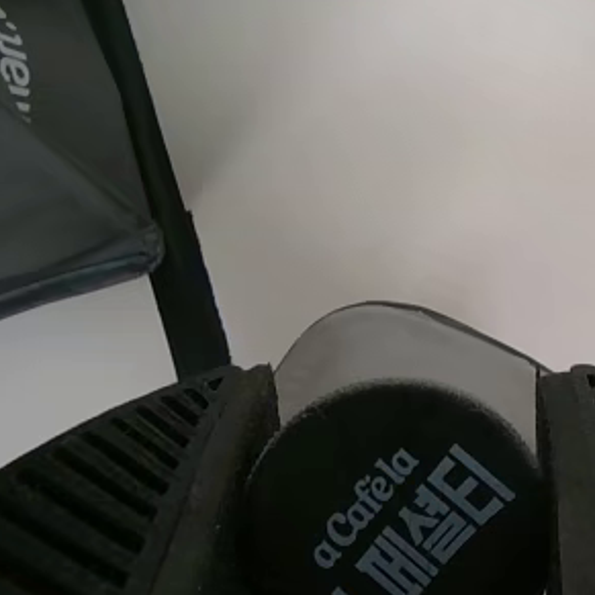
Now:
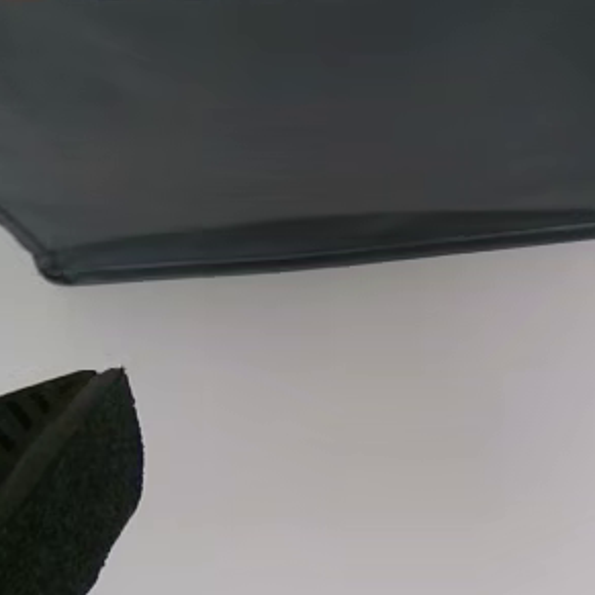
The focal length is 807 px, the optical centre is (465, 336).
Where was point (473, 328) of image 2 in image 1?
out of view
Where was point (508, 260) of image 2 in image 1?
out of view
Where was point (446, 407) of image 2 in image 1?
out of view
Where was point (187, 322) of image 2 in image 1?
out of view
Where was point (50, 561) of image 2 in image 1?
on the gripper
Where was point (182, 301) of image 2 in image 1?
out of view
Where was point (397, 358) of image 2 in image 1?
out of view
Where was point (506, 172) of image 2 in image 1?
out of view
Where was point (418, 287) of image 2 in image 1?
out of view
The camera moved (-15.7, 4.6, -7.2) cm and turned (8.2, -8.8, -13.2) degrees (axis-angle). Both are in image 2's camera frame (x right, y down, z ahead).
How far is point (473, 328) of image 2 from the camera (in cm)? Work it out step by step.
In image 1: out of view, so can't triangulate
Depth by eye: about 35.4 cm
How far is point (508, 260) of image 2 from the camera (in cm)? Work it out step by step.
In image 1: out of view, so can't triangulate
Depth by eye: about 36.3 cm
